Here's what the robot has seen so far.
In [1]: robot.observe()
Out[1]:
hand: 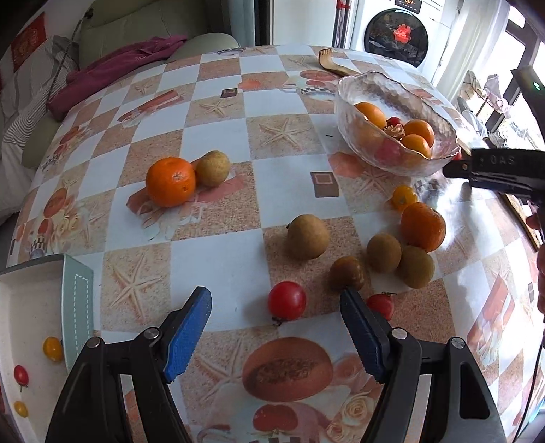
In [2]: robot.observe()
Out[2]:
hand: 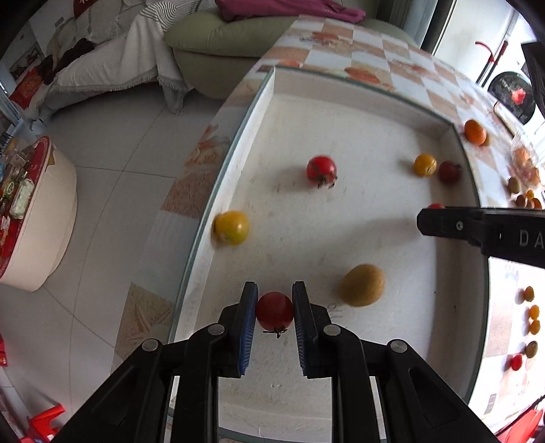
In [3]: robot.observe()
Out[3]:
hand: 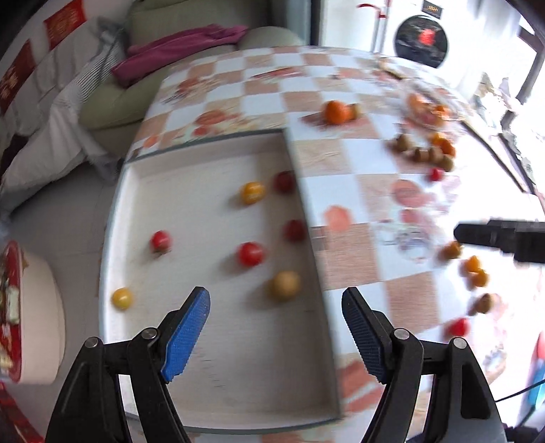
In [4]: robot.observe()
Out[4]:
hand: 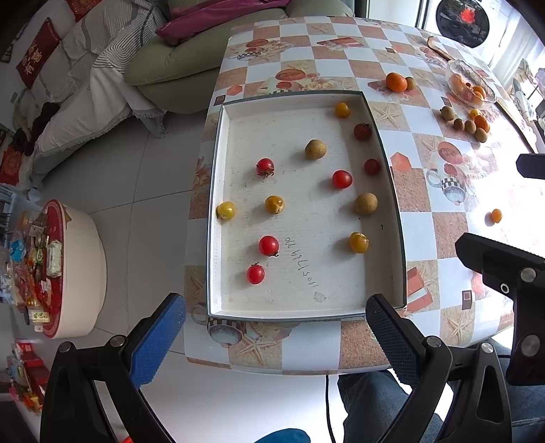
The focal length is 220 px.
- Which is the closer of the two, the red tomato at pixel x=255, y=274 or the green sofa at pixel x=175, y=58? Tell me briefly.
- That would be the red tomato.
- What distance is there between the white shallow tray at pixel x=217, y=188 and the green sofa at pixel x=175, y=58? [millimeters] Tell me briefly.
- Around 787 millimeters.
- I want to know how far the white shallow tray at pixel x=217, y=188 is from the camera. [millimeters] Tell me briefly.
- Looks like 264 millimeters.
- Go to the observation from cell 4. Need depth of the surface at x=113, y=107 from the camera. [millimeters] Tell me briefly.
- The camera is 855 millimeters from the surface at x=113, y=107.
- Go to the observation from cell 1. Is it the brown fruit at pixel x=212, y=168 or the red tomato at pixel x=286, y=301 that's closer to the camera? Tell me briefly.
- The red tomato, I think.
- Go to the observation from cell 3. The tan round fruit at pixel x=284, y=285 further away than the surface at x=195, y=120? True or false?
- false
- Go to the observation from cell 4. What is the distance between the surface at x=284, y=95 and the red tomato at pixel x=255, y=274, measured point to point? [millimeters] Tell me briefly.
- approx 248 millimeters
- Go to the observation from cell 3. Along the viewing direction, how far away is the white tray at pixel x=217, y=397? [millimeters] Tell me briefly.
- That's 141 millimeters.
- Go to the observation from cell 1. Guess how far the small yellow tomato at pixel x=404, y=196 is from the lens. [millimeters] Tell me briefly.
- It's about 144 millimeters away.
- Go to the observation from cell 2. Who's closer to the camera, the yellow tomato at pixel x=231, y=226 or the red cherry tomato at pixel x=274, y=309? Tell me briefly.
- The red cherry tomato is nearer the lens.
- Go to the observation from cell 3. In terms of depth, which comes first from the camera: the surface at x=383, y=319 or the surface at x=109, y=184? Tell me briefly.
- The surface at x=383, y=319 is in front.
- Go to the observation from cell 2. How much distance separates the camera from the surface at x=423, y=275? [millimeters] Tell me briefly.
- It's 134 millimeters away.
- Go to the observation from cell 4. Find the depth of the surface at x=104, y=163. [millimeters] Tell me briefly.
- It's about 1189 millimeters away.
